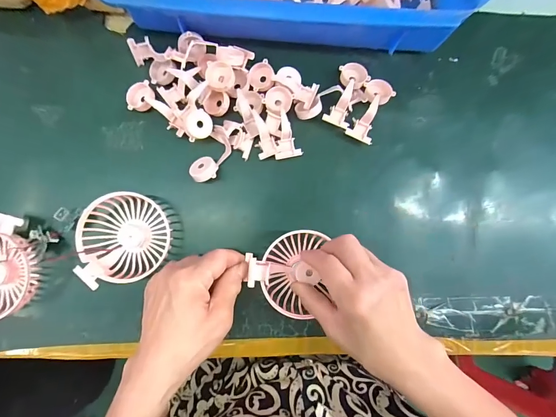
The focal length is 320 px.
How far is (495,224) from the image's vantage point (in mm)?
366

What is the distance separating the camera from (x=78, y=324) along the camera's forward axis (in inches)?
13.29

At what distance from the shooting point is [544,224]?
37.2 cm

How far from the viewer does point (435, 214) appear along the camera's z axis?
0.365 m

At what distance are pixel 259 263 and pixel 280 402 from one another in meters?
0.130

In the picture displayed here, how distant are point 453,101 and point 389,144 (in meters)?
0.090

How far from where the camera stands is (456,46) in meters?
0.374

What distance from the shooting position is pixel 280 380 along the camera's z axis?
0.329 meters

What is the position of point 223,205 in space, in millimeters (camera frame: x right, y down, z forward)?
(-67, -4, 394)

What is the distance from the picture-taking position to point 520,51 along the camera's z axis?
0.379m

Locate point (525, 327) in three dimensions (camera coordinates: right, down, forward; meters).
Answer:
(0.282, 0.136, 0.364)

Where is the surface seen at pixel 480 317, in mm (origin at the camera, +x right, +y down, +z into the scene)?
(230, 124, 361)

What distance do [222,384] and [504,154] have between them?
412 millimetres

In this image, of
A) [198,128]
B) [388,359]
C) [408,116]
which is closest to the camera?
[388,359]

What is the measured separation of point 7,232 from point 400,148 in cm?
42.5

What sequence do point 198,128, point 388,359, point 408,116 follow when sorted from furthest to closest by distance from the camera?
point 408,116 > point 198,128 > point 388,359

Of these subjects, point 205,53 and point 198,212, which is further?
point 198,212

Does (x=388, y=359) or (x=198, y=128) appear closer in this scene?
(x=388, y=359)

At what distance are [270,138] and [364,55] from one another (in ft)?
0.500

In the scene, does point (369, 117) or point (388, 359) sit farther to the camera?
point (369, 117)

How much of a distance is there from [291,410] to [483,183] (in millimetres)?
317

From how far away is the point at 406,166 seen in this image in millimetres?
367

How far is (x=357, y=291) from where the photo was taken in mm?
255
